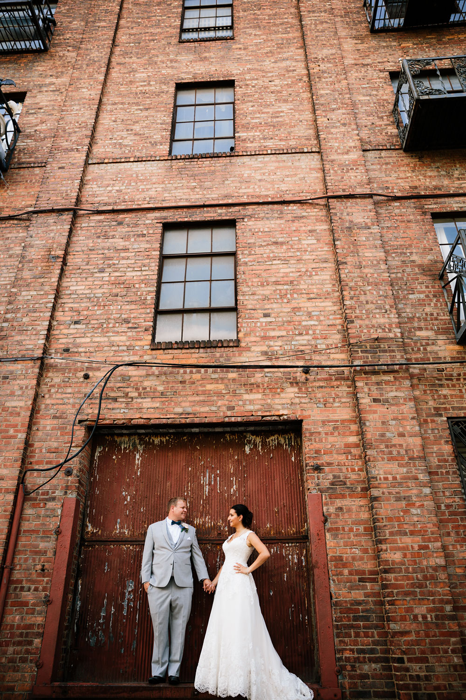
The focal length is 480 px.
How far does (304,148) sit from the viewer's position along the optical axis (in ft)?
25.6

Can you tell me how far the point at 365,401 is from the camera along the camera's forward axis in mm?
5723

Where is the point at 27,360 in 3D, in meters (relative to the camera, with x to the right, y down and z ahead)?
(-2.69, 0.14, 6.24)

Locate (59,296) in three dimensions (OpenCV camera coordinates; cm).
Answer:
(-246, -76, 678)

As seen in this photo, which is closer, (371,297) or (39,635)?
(39,635)

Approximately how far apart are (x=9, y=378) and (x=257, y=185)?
183 inches

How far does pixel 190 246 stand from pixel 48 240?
2.13 metres

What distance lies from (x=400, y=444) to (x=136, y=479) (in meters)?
3.16

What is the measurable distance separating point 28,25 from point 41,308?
263 inches

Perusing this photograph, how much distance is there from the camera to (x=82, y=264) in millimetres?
7012

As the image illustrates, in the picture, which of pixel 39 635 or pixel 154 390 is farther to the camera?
pixel 154 390

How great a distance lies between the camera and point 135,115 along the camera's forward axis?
27.9ft

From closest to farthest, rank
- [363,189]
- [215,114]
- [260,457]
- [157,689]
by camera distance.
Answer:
[157,689], [260,457], [363,189], [215,114]

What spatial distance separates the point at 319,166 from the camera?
770 centimetres

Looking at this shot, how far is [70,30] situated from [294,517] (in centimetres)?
1033

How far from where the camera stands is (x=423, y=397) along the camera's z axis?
591 centimetres

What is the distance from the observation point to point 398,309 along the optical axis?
6.50 metres

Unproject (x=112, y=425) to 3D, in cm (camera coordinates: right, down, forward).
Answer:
(-150, 94, 591)

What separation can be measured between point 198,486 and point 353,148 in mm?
5757

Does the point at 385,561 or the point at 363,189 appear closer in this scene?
the point at 385,561

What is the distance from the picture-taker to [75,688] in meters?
4.73

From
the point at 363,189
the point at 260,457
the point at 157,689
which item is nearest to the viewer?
the point at 157,689

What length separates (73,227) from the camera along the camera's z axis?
24.1ft
